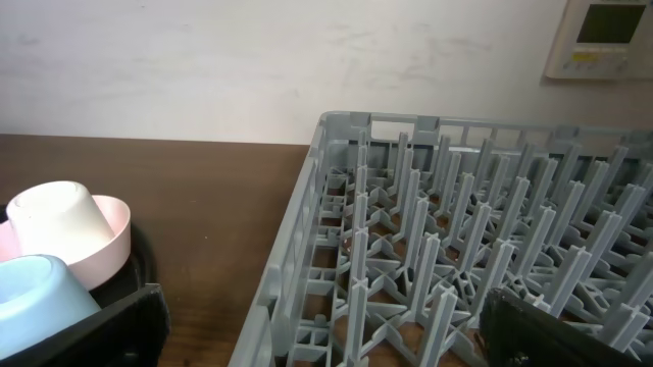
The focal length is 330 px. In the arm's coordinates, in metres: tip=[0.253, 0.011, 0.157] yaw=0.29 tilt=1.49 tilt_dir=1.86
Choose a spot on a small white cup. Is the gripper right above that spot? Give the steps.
Small white cup: at (59, 224)
Going straight down, the gripper lands: below the image
Error right in the image ≈ -0.223 m
Error up in the image ≈ 0.157 m
Image right, in the arm's axes = (cos(yaw), sin(yaw)) = (cos(0.29), sin(0.29)) = (0.958, 0.286)
Image up, in the arm's axes = (-sin(yaw), cos(yaw)) = (-0.286, 0.958)
Move = error right × image right + error up × image up = -0.223 × (0.958, 0.286) + 0.157 × (-0.286, 0.958) = (-0.259, 0.087) m
New position = tip + move = (0.253, 0.011) + (-0.259, 0.087) = (-0.006, 0.098) m
Length of the move = √((-0.259)² + 0.087²) = 0.273 m
Lined up (within 0.02 m)? 0.273 ≥ 0.02, so no
